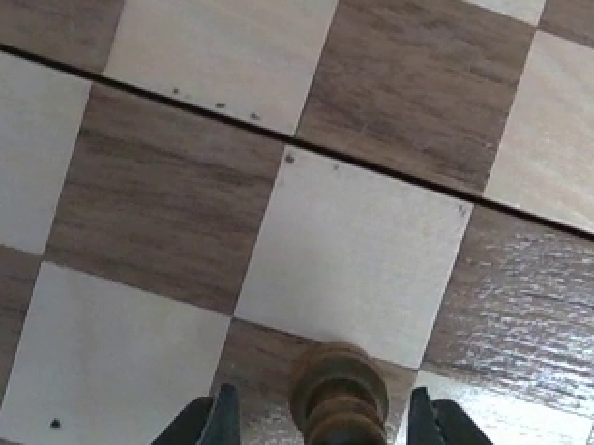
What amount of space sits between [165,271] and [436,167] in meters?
0.045

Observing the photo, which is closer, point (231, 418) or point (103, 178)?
point (231, 418)

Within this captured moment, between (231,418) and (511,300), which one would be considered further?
(511,300)

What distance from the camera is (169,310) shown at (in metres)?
0.120

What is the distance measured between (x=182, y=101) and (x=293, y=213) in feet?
0.079

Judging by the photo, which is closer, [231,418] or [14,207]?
[231,418]

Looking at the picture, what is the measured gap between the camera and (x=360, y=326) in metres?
0.120

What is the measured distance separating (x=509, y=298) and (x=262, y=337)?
4.0 cm

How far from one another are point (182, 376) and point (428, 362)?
3.9 cm

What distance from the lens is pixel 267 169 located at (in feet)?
0.383

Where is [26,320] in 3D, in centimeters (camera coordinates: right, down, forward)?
(-4.2, 1.5, 12.0)

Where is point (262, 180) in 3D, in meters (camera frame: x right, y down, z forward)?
(-0.005, -0.007, 0.117)

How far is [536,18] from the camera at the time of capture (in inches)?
4.49

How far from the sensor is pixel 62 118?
0.378ft

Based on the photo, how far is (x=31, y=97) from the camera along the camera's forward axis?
11.5cm

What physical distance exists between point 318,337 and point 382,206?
23 mm

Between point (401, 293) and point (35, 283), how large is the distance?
0.186 ft

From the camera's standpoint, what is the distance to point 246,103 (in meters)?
0.115

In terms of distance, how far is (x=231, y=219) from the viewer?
118mm

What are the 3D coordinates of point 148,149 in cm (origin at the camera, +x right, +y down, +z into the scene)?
(-2.3, -1.1, 11.6)

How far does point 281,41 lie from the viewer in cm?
11.4
